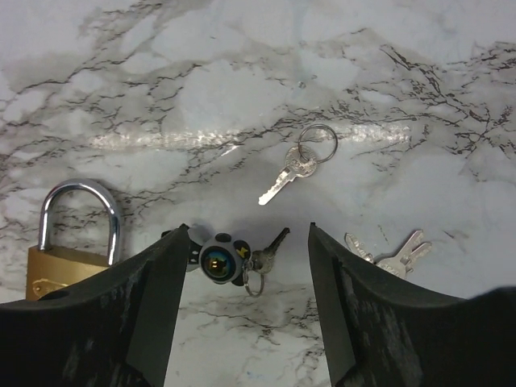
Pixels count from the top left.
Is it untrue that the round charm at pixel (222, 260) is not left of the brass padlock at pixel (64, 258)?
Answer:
No.
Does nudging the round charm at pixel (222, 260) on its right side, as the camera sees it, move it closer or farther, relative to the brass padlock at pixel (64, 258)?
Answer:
Closer.
